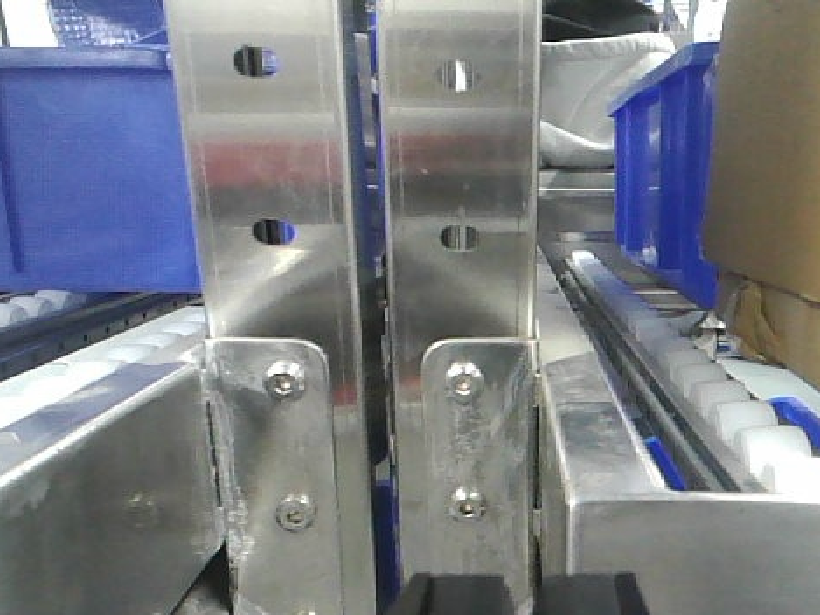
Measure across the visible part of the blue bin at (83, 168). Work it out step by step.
True size: about 19.1 cm
Edges: (83, 49), (83, 290)
Size in the image = 290 - 49 = 241 px
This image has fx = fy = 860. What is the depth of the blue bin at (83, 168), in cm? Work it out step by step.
Depth = focal length * true size / size in the image = 860 * 19.1 / 241 = 68.2 cm
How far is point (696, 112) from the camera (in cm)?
66.0
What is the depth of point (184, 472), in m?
0.303
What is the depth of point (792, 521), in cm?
18.0
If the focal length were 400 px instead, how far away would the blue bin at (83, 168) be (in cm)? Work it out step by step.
Depth = focal length * true size / size in the image = 400 * 19.1 / 241 = 31.7 cm
